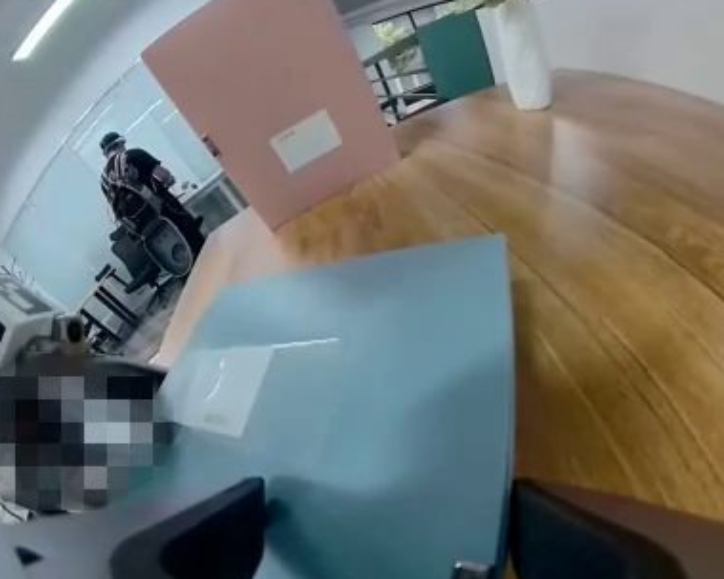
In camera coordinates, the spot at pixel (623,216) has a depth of 7.3 in.
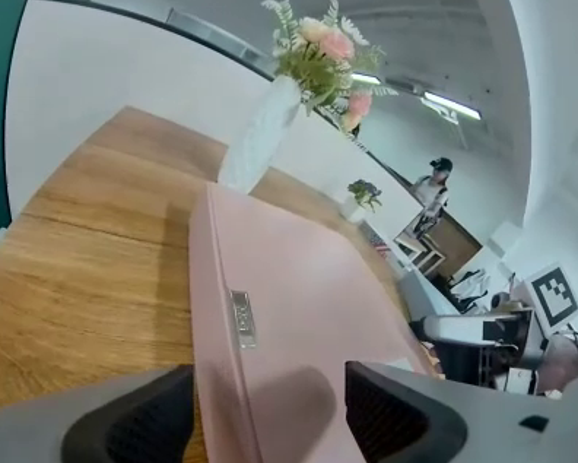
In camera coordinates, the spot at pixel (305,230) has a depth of 10.5 in.
